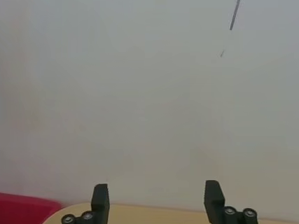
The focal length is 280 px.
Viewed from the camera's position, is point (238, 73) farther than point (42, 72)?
No

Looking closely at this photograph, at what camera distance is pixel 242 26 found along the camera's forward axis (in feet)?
0.88

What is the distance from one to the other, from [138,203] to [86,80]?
0.551 ft

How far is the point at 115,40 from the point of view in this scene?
0.30 meters

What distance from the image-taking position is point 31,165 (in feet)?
1.19

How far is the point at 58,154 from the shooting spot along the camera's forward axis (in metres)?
0.35

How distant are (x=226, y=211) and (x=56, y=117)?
24.8 centimetres

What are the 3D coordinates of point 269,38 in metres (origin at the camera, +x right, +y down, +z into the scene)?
(0.112, -0.069, 0.265)

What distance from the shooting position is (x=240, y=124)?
297 millimetres

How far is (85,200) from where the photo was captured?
0.36 meters

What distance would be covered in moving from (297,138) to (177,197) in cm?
15.2

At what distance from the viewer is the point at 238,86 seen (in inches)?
11.23

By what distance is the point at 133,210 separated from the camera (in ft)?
1.07

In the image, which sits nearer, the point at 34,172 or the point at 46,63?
the point at 46,63

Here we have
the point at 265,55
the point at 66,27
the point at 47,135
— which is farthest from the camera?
the point at 47,135

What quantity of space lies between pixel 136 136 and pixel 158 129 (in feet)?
0.09

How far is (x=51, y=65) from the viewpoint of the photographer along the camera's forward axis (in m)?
0.32

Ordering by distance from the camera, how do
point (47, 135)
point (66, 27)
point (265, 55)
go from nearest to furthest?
point (265, 55) < point (66, 27) < point (47, 135)

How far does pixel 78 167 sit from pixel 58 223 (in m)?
0.08

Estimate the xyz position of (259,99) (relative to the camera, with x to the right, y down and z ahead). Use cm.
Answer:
(11.2, -1.2, 28.4)

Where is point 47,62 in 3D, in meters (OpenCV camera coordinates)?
(-0.118, -0.057, 0.320)

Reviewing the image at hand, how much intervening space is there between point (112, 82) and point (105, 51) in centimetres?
3.4

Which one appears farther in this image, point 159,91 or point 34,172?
point 34,172
